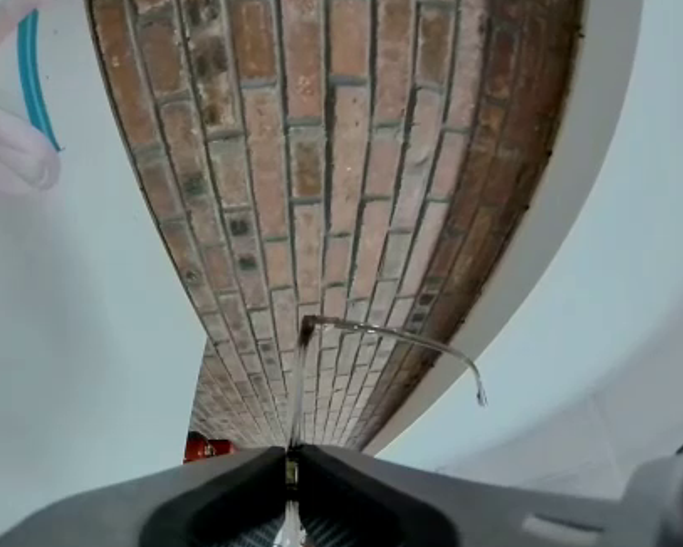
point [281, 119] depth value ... 33.4 cm
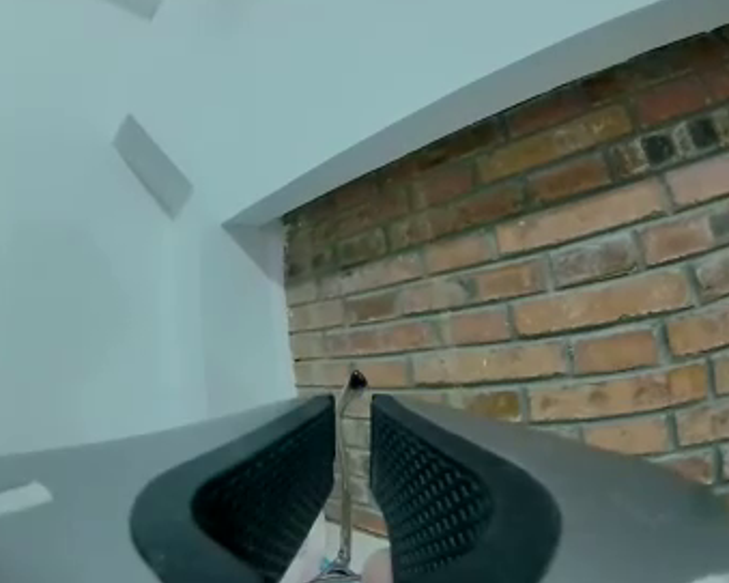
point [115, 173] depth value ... 54.8 cm
